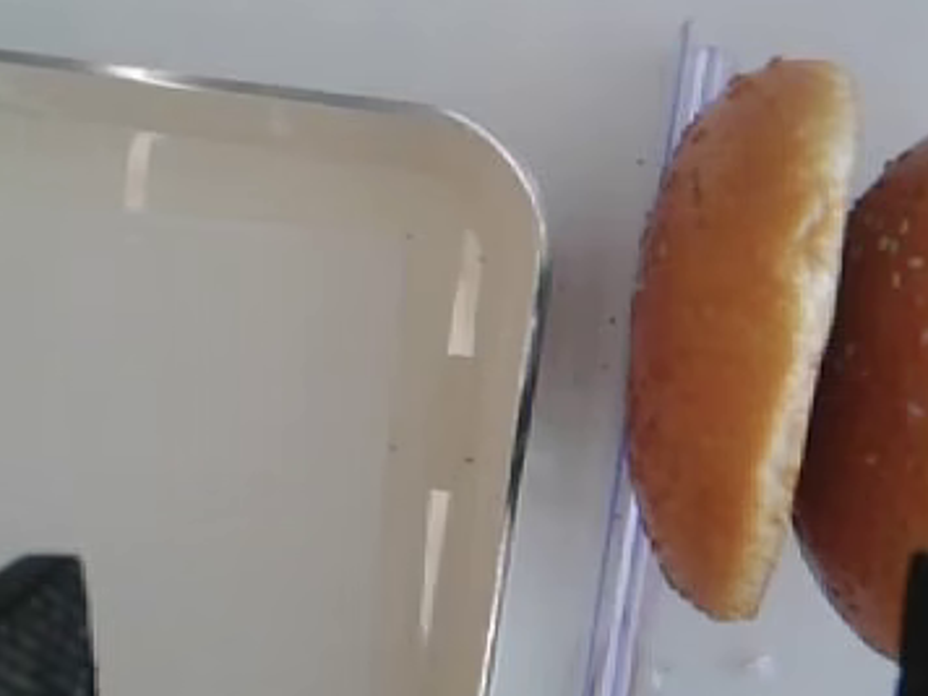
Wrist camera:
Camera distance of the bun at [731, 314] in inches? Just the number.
6.9
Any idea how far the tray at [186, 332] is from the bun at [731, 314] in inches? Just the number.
5.6
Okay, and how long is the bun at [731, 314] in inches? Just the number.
3.3
